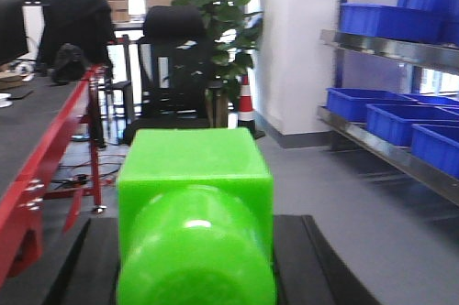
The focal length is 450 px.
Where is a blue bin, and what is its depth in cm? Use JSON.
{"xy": [453, 150], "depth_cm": 181.9}
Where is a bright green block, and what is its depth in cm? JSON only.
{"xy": [196, 293], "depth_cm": 7.8}
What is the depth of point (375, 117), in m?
2.410
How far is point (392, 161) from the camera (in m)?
2.233
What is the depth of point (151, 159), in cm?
10.1
